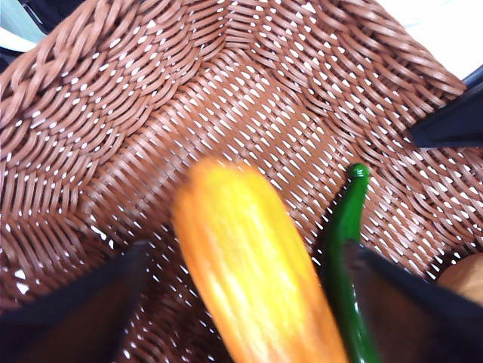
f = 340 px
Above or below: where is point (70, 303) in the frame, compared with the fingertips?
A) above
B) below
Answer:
B)
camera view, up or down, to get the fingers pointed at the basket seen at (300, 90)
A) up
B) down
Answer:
A)
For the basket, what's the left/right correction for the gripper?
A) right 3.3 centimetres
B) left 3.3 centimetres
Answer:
A)
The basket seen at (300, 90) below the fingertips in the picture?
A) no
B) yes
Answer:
A)
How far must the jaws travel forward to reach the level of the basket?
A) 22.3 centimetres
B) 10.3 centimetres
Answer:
B)
